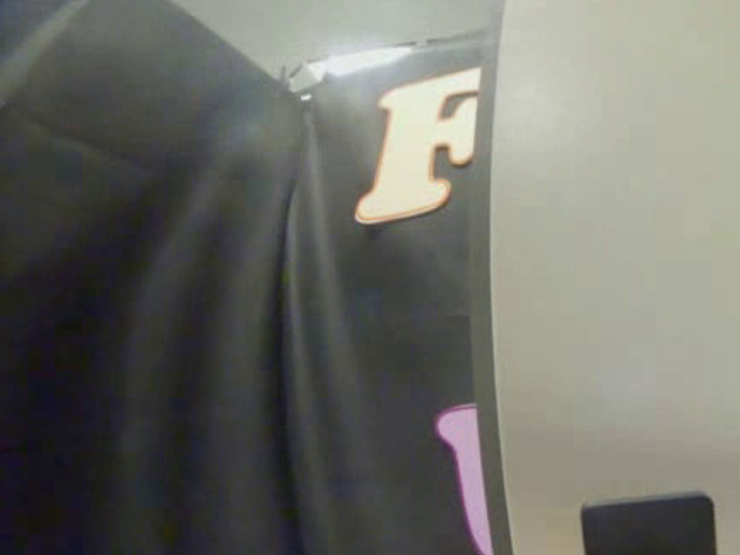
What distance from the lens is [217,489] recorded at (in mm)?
782

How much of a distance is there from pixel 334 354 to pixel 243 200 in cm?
34.3

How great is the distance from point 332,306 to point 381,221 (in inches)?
6.64

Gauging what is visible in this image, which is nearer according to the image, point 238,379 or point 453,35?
point 238,379

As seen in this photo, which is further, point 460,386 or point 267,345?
point 267,345

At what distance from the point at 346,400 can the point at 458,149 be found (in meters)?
0.47

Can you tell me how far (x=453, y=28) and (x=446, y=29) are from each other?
0.01 metres

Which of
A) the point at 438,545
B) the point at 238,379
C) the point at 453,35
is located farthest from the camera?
the point at 453,35

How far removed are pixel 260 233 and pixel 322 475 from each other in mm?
457

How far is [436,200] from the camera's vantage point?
2.893 ft

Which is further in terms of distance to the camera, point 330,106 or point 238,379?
point 330,106

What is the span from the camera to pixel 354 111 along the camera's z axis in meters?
1.04

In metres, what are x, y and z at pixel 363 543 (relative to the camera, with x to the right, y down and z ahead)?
(-0.044, 0.439, 0.770)

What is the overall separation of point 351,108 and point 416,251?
396mm

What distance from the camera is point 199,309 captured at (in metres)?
0.85

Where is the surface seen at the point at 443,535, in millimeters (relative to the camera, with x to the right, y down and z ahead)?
(77, 401, 704)

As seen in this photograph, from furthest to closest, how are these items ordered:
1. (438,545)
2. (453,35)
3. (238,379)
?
(453,35) → (238,379) → (438,545)

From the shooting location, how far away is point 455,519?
702 millimetres

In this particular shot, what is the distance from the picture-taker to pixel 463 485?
28.15 inches

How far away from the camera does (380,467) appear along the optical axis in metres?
0.78

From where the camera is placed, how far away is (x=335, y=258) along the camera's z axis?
937 mm

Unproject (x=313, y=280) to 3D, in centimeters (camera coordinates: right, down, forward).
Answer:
(-9.5, 0.3, 94.2)

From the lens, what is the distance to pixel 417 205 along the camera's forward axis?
89.4cm
